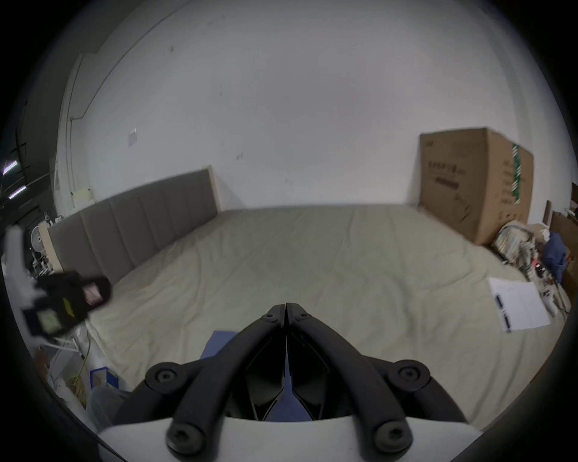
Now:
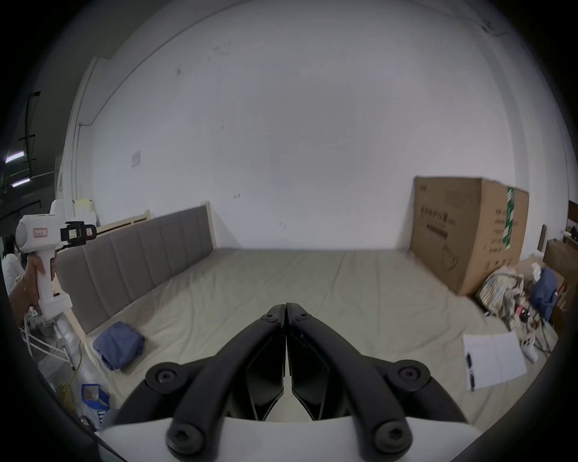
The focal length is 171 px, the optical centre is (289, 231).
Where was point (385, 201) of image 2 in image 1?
[392, 155]
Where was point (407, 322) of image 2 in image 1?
[428, 264]
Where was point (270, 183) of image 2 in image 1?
[274, 140]
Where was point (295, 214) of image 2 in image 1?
[301, 170]
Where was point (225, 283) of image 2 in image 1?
[233, 238]
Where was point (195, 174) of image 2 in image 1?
[196, 139]
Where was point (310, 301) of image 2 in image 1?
[324, 246]
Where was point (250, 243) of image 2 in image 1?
[256, 203]
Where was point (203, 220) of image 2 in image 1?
[206, 183]
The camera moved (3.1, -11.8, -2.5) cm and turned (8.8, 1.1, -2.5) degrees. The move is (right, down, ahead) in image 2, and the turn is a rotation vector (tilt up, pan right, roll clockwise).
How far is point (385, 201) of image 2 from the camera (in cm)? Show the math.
In image 1: (392, 155)
Lens distortion: too large to triangulate
Depth by eye ≈ 100.3 cm
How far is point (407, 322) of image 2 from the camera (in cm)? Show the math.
In image 1: (428, 264)
Lens distortion: too large to triangulate
Depth by eye ≈ 43.2 cm
